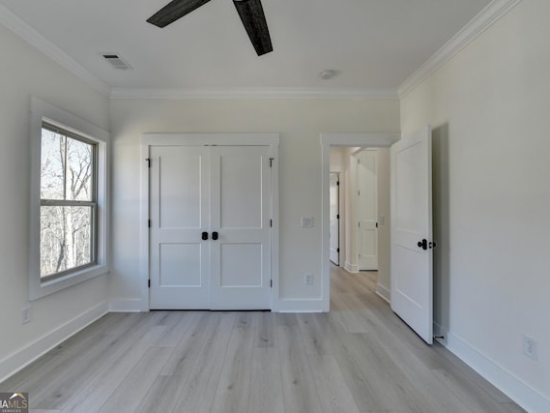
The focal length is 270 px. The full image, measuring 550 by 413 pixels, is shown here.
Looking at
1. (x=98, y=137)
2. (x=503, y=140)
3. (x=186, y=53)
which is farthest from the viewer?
(x=98, y=137)

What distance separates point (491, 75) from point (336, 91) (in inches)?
62.1

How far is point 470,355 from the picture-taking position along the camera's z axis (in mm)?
2148

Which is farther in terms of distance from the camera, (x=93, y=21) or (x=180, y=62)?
(x=180, y=62)

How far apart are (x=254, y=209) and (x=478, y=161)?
219 cm

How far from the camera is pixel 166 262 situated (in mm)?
3265

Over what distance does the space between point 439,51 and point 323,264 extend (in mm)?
2405

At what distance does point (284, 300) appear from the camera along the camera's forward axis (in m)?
3.24

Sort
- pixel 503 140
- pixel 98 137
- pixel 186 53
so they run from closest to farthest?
pixel 503 140 < pixel 186 53 < pixel 98 137

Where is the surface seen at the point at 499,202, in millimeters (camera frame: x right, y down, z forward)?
(1574, -27, 1906)

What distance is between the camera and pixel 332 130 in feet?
10.8

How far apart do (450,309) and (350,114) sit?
7.55 feet

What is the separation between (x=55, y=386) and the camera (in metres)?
1.89

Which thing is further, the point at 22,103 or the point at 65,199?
the point at 65,199

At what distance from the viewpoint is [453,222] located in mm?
2382

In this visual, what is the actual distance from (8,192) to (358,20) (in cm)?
290

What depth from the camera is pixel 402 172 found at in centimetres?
296

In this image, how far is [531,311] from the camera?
1660 millimetres

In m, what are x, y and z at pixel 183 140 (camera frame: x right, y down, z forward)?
(-1.09, -0.78, 3.24)

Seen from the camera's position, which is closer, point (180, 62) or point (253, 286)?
point (180, 62)

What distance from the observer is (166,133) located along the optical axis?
3255mm

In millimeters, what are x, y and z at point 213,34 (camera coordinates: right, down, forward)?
(-500, -1391, 2210)

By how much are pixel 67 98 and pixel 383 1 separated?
2.85 m
